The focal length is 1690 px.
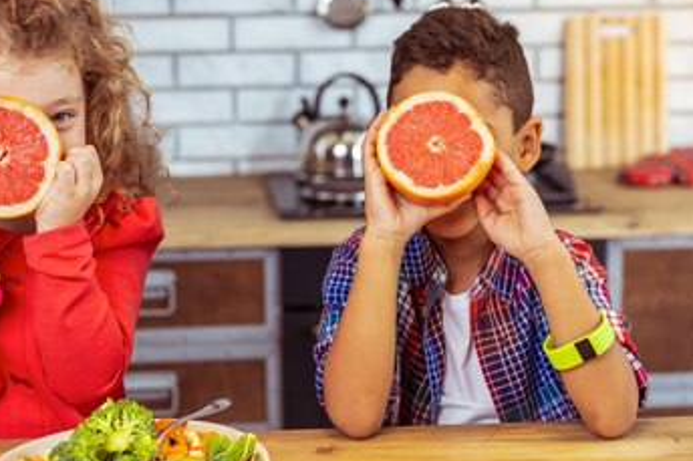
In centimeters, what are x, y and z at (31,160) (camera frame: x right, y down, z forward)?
(-43, -10, 228)

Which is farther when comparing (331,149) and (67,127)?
(331,149)

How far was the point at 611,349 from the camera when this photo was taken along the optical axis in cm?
224

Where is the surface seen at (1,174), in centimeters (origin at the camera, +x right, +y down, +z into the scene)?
(-46, -8, 227)

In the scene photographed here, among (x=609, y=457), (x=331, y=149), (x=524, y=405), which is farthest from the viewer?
(x=331, y=149)

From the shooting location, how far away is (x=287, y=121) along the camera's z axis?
179 inches

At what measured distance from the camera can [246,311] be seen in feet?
12.8

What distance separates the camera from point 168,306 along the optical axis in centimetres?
388

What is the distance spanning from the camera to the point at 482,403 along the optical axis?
8.25 feet

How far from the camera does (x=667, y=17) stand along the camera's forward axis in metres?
4.61

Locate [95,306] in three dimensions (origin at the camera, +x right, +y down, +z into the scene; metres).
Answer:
(-0.35, 0.11, 2.38)

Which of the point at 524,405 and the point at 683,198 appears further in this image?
the point at 683,198

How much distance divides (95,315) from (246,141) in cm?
220

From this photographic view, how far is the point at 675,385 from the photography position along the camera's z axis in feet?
13.3

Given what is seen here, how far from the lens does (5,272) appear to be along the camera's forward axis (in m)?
2.56

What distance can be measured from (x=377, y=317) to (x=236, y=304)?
1.61 m

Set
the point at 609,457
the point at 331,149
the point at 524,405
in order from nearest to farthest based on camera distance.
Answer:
the point at 609,457 < the point at 524,405 < the point at 331,149

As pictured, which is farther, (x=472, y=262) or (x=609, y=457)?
(x=472, y=262)

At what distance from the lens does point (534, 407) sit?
2.51 m

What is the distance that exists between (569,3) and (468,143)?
2381 millimetres

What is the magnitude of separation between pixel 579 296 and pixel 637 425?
0.62ft

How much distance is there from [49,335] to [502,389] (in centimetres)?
67

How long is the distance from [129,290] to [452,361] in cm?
51
